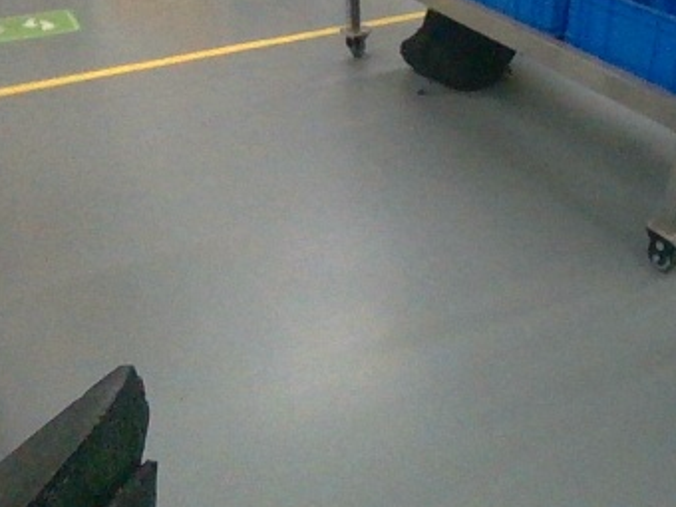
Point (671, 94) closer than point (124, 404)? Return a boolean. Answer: false
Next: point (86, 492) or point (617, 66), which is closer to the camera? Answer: point (86, 492)
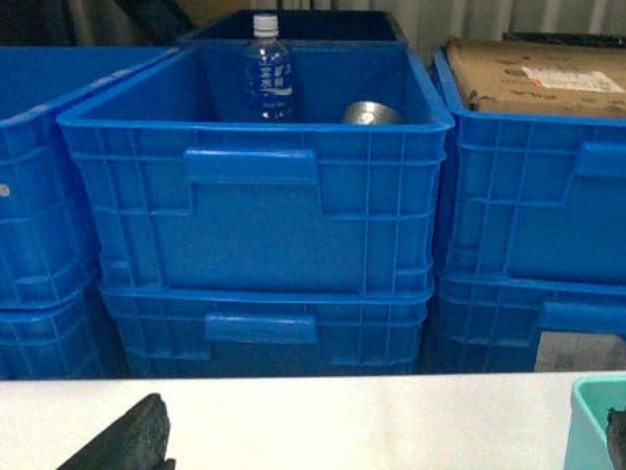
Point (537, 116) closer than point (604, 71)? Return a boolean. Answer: true
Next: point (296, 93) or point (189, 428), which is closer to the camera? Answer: point (189, 428)
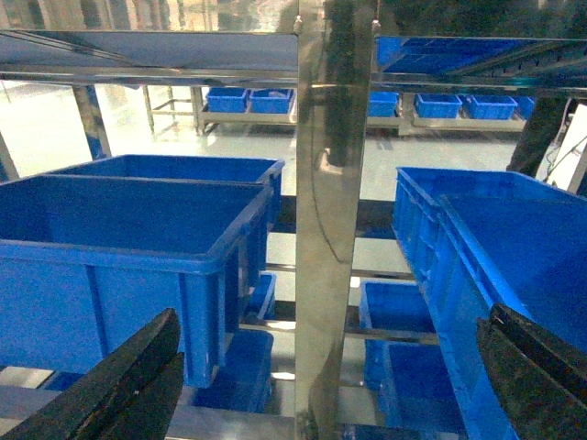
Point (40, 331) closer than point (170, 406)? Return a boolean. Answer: false
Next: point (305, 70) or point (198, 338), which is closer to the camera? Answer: point (305, 70)
